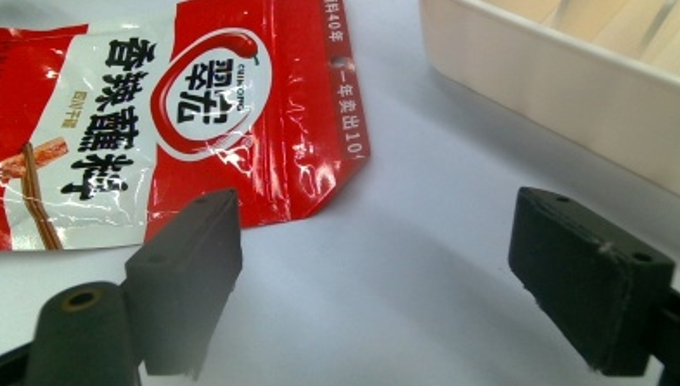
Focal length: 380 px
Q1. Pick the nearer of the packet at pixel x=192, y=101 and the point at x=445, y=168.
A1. The point at x=445, y=168.

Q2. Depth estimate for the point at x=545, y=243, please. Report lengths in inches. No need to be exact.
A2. 3 inches.

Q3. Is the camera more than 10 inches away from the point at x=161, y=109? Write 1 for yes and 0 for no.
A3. 0

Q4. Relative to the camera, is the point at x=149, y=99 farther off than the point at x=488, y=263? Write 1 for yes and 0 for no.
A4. 1

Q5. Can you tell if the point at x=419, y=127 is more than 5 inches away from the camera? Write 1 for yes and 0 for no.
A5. 1

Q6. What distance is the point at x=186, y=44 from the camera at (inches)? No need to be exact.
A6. 8 inches.

